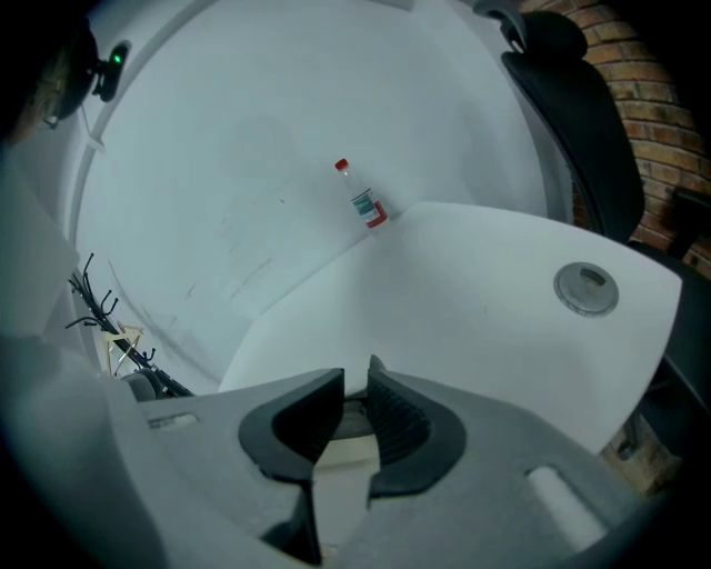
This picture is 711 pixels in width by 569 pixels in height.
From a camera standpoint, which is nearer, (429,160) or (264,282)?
(429,160)

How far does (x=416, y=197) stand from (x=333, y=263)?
37.0cm

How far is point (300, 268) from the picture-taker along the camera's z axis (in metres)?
0.59

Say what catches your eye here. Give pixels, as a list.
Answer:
- cream case (348,453)

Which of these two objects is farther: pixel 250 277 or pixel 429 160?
pixel 250 277

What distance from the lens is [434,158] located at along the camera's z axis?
477mm

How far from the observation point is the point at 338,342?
10.59 inches

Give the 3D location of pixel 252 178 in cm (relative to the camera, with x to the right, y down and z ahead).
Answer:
(-33.7, -33.8, 44.2)

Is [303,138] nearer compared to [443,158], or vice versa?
[303,138]

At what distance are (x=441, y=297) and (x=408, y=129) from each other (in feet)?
1.88

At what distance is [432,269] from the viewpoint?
26.2 cm

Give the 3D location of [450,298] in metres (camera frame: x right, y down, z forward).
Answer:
(0.123, 0.021, 0.203)

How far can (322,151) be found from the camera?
0.44 metres

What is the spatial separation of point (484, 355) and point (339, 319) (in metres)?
0.24

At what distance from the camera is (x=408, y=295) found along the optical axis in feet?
0.84

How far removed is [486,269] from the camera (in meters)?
0.20

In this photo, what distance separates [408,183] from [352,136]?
0.24 metres

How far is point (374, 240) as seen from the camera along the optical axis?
1.631 feet
